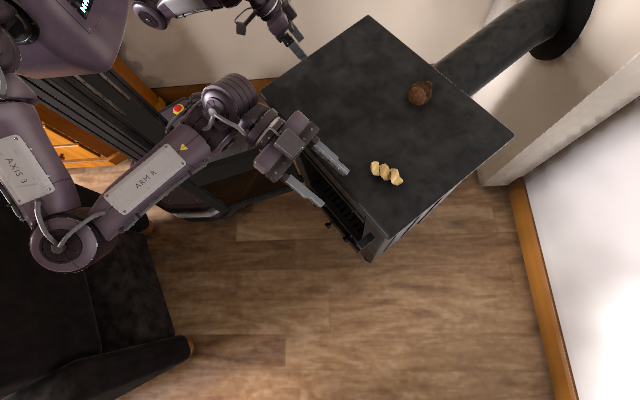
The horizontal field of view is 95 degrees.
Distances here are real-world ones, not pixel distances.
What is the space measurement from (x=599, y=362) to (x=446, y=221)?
1.980 ft

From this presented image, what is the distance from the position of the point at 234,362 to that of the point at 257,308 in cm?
21.4

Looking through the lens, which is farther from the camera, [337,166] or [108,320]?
[108,320]

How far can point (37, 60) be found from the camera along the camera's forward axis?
535mm

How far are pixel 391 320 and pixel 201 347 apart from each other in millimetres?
763

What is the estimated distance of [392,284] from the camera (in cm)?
117.1

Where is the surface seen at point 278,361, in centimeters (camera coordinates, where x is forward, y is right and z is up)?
(112.7, -16.0, -62.3)

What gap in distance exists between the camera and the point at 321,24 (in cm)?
114.9

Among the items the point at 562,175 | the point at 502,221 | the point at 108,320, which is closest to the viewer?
the point at 562,175

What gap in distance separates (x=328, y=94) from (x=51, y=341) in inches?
33.63

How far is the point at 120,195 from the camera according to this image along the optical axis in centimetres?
46.5

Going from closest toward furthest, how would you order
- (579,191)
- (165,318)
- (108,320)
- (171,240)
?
(579,191)
(108,320)
(165,318)
(171,240)

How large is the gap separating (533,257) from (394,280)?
0.52 metres

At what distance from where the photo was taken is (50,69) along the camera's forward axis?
56.7cm

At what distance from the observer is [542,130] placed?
2.768 feet

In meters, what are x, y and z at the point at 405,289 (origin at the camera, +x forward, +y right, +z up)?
(1.160, 0.339, -0.355)

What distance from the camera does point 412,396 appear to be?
3.438 ft

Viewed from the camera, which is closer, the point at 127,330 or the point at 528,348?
the point at 127,330

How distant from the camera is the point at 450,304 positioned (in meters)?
1.13

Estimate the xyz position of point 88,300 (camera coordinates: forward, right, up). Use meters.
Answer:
(0.865, -0.685, -0.298)

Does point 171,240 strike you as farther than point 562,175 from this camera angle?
Yes

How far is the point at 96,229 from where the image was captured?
0.46m

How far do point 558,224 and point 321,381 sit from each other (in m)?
0.99
